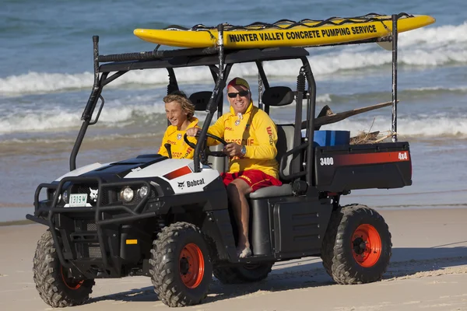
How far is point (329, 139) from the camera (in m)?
17.656
